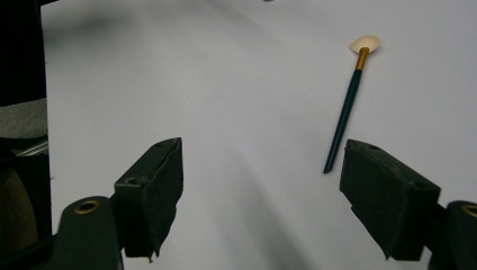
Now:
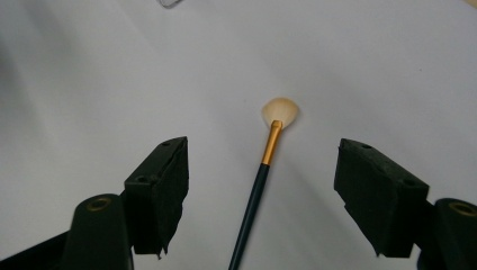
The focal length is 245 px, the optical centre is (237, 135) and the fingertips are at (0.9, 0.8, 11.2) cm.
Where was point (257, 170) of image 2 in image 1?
[350, 77]
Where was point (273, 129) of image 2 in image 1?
[362, 53]
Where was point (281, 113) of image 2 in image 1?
[367, 42]
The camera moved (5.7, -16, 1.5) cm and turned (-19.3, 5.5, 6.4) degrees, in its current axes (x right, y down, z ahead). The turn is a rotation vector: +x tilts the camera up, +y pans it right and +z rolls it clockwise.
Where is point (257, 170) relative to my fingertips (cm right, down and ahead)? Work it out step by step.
Match in image 1: (350, 77)
Lens distortion: small
Without the rotation = (350, 77) rotated by (19.3, -5.5, -6.4) degrees = (325, -30)
Shift in y = -30 - 170 = -200 px
Pixels from centre = -30 - 135 = -165 px
Depth = (focal length * move down - pixels from centre * move ahead) / shift = (245 * (-16) - (-165) * 1.5) / (-200) = (-3920 - (-247.5)) / (-200) = -3672.5 / (-200) = 18.4 cm
Right of the camera = (x - centre x) * depth / focal length = (257 - 237) * 18.4 / 245 = 1.5 cm
Down from the camera = (y - centre y) * depth / focal length = (170 - 135) * 18.4 / 245 = 2.6 cm
Offset = (right, down, depth) - fingertips = (1.5, 2.6, 18.4) - (0.9, 0.8, 11.2) = (0.6, 1.8, 7.2) cm
Is that point where the fingertips would close? no
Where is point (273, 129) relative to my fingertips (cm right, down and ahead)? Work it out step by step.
Match in image 1: (362, 53)
Lens distortion: small
Without the rotation = (362, 53) rotated by (19.3, -5.5, -6.4) degrees = (339, -64)
Shift in y = -64 - 129 = -193 px
Pixels from centre = -64 - 135 = -199 px
Depth = (focal length * move down - pixels from centre * move ahead) / shift = (245 * (-16) - (-199) * 1.5) / (-193) = (-3920 - (-298.5)) / (-193) = -3621.5 / (-193) = 18.8 cm
Right of the camera = (x - centre x) * depth / focal length = (273 - 237) * 18.8 / 245 = 2.8 cm
Down from the camera = (y - centre y) * depth / focal length = (129 - 135) * 18.8 / 245 = -0.5 cm
Offset = (right, down, depth) - fingertips = (2.8, -0.5, 18.8) - (0.9, 0.8, 11.2) = (1.9, -1.3, 7.6) cm
Is that point where the fingertips would close? no
